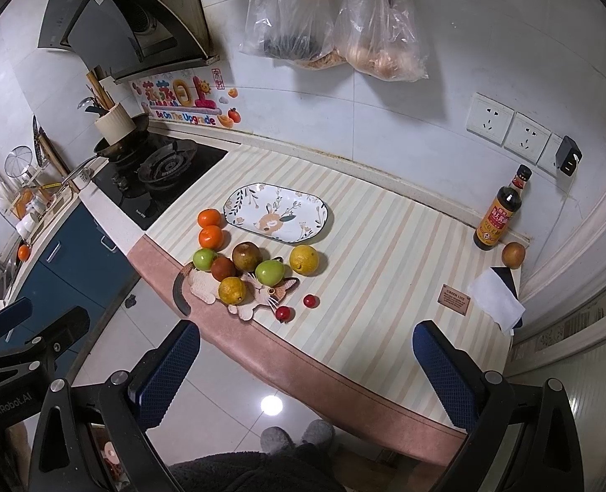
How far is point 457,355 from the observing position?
7.9 cm

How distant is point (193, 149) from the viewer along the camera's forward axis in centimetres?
81.1

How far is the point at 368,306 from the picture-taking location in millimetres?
501

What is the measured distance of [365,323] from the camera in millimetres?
483

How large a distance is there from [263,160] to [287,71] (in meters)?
0.316

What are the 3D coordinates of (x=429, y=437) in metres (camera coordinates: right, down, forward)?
(0.232, 0.353, 0.334)

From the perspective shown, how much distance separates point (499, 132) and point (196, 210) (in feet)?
2.616

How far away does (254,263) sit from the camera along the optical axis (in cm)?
54.7

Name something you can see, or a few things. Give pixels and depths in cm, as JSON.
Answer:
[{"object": "label plate", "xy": [455, 297], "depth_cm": 48.6}]

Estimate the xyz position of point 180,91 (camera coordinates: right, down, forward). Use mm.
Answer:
(-496, -628, 822)

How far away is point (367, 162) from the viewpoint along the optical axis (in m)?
0.666

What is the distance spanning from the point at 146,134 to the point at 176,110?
0.606 feet

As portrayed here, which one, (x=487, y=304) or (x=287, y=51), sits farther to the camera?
(x=487, y=304)

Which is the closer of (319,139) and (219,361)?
(319,139)

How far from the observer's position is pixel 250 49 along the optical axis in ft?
1.329

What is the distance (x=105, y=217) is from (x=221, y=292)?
66.8 centimetres

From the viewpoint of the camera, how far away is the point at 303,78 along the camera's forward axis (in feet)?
1.816
